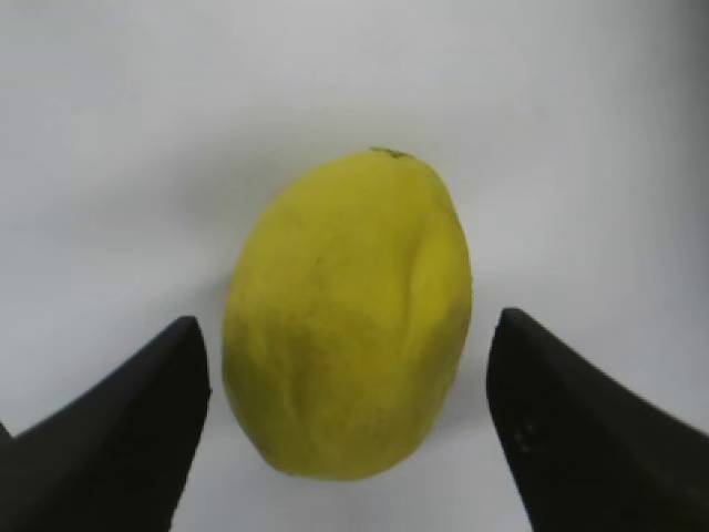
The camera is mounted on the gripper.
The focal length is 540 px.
So how far away from us is the lemon located at (x=349, y=316) in this picture?
=> about 11 cm
